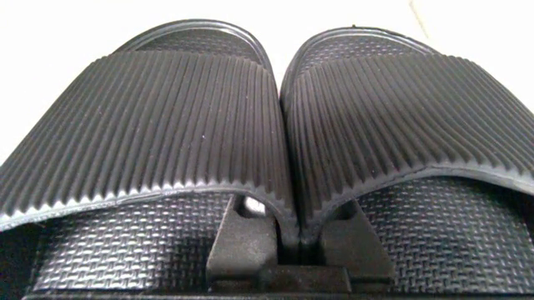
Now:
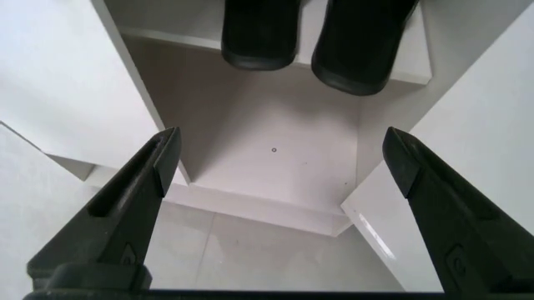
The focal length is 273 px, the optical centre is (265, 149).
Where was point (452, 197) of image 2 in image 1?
on the gripper
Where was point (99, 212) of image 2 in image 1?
on the gripper
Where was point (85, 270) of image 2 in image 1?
on the gripper
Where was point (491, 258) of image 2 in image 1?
on the gripper
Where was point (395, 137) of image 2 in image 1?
on the gripper
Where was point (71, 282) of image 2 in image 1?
on the gripper
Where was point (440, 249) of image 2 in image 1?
on the gripper
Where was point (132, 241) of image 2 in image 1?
on the gripper
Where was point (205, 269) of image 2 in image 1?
out of view
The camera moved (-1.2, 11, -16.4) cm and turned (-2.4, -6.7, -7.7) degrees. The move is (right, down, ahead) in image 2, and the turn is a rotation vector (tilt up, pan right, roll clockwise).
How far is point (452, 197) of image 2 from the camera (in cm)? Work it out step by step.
Same point in image 1: it moves with the camera, so can't triangulate
Depth ≈ 8.0 cm
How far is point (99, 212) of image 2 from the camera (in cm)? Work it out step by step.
Same point in image 1: it moves with the camera, so can't triangulate
Depth ≈ 7.6 cm
